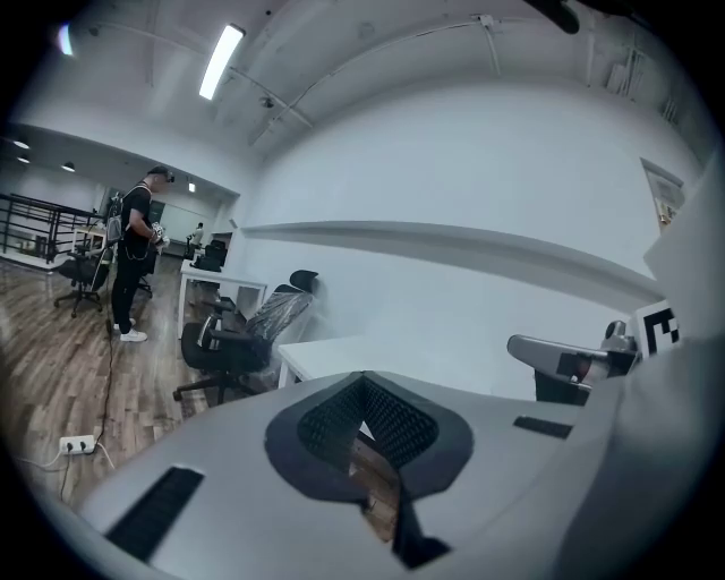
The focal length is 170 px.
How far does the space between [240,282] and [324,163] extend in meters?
1.594

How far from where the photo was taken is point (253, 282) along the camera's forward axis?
1.862m

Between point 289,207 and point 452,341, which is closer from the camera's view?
point 452,341

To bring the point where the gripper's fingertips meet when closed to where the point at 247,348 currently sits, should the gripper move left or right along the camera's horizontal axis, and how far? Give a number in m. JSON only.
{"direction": "left", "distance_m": 0.819}

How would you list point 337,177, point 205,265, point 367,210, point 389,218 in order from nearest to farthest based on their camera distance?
point 389,218, point 367,210, point 337,177, point 205,265

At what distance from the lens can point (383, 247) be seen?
113.4 cm

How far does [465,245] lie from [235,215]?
12.453 feet

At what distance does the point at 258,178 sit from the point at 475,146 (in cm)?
367.9

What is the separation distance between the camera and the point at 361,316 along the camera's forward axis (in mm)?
1160

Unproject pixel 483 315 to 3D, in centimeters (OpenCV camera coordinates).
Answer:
(60.2, 13.2, 75.4)

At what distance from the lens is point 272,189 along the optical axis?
83.46 inches

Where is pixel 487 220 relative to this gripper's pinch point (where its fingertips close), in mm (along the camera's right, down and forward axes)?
(562, -371, 544)

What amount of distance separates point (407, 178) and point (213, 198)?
7.037m

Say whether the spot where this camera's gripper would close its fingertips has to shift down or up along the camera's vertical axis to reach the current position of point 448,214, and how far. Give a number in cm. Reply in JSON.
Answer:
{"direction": "up", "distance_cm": 42.6}

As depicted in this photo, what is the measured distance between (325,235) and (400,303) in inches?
36.81

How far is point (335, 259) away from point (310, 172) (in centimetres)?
106.6

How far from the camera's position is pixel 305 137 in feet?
6.216

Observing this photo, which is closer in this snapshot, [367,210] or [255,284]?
[367,210]

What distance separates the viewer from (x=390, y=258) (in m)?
1.095

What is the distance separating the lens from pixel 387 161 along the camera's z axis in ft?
3.347

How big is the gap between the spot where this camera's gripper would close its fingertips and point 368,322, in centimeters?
102.7

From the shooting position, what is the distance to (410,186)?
0.902m

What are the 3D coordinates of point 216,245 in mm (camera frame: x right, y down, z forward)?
(-3373, -1016, 3172)

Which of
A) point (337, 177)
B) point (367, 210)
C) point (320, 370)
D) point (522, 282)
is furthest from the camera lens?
point (337, 177)

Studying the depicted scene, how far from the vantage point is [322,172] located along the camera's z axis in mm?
1438

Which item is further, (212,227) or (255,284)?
(212,227)

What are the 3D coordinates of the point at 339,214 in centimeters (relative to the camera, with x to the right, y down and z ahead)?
(-17.8, -55.1, 119.5)
